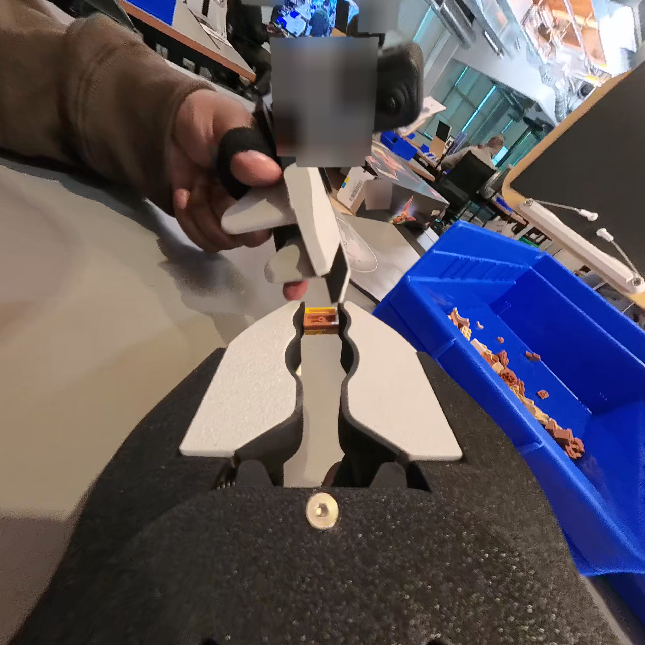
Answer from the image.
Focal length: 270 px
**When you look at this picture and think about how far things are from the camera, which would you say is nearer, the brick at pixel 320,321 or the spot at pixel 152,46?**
the brick at pixel 320,321

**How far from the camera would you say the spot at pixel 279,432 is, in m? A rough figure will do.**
0.07 m

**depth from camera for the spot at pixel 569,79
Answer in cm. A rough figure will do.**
451 cm

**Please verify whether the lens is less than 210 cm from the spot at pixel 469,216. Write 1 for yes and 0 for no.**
0

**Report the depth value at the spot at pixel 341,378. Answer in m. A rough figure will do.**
0.22 m

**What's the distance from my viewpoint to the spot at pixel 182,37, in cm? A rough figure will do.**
126 cm

